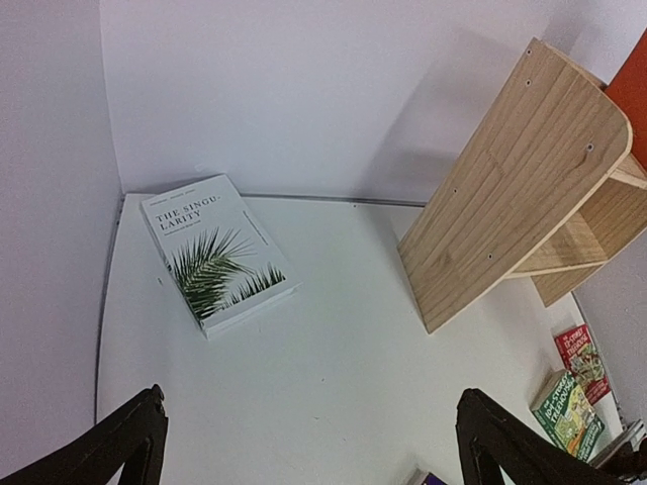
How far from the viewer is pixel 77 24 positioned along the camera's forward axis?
0.956 feet

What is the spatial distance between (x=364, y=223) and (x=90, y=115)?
55.3 centimetres

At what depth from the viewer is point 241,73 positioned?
19.31 inches

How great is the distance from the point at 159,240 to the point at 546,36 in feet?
2.666

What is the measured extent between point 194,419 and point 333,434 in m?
0.200

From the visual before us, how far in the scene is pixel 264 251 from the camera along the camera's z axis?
0.565 metres

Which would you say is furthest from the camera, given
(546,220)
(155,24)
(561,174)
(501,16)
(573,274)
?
(573,274)

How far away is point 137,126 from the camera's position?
52.2cm

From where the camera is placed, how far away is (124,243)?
54.6 cm

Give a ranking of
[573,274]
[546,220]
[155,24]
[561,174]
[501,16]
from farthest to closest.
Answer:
[573,274]
[501,16]
[155,24]
[546,220]
[561,174]

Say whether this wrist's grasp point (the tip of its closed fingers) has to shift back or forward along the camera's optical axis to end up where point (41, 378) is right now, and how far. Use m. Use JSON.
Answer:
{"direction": "forward", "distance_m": 0.156}

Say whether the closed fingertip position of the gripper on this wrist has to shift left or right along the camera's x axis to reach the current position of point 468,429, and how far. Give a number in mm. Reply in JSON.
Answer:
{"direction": "right", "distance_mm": 46}

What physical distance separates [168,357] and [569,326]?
2.974 ft

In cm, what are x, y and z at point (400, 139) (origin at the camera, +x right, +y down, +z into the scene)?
(17.5, -19.6, 66.3)

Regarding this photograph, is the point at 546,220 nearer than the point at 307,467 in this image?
Yes

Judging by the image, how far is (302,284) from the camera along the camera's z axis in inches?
23.34

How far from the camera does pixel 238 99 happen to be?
530 mm

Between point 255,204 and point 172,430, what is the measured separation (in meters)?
0.442

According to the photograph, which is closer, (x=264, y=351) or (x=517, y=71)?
(x=517, y=71)

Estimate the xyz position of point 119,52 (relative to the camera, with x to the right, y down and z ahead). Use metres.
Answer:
(-0.292, -0.278, 0.409)

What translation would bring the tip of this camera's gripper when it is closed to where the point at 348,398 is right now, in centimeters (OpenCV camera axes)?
(5.2, 19.4, 39.4)

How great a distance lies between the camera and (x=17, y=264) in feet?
0.748

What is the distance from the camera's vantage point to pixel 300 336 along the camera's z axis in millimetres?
532

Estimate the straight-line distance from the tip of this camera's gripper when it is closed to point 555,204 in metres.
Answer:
0.393

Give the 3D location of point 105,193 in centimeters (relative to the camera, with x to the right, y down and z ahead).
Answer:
(-35.5, -7.4, 51.0)

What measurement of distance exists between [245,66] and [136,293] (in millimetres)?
398
